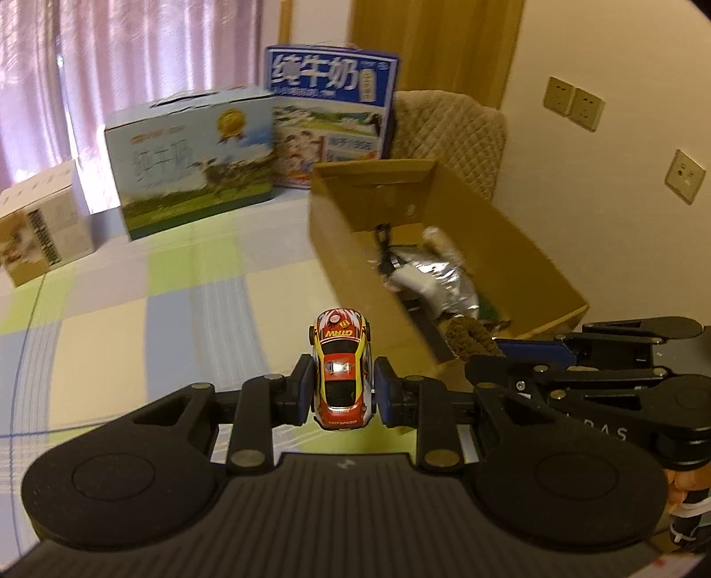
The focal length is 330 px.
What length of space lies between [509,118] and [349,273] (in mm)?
774

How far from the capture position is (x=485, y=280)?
0.450 m

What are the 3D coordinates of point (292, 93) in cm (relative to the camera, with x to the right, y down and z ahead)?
(-9.2, -32.4, 49.9)

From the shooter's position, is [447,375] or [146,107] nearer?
[447,375]

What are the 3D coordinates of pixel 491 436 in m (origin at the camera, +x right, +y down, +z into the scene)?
(0.036, 0.038, 0.070)

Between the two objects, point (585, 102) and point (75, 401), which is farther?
point (585, 102)

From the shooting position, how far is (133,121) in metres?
0.356

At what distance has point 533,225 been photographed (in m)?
0.818

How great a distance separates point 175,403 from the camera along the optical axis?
83 mm

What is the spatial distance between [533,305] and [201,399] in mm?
396

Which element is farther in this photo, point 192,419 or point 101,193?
point 101,193

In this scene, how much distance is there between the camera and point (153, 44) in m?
0.881

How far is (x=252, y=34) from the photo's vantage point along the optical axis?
3.286 ft

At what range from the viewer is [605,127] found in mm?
529

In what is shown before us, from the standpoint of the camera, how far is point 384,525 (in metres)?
0.043

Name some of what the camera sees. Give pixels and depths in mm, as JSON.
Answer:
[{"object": "small red-and-yellow toy racing car", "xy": [340, 374], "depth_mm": 145}]

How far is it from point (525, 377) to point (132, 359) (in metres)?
0.391

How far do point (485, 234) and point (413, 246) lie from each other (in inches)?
4.65
